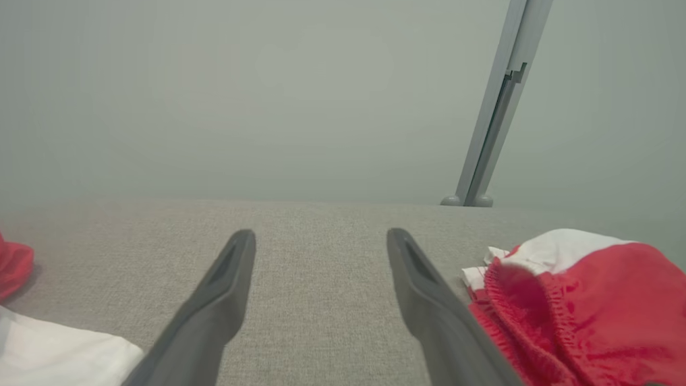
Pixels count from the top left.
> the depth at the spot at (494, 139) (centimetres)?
68.3 centimetres
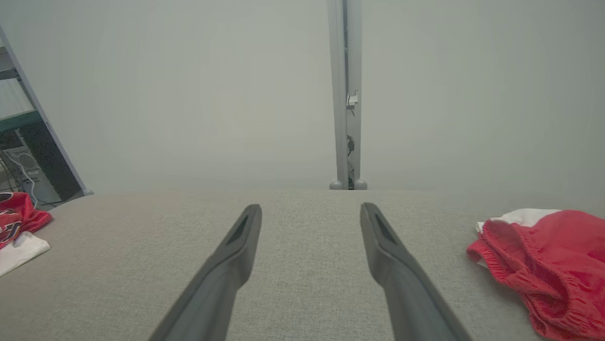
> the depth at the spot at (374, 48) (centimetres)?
61.5 centimetres
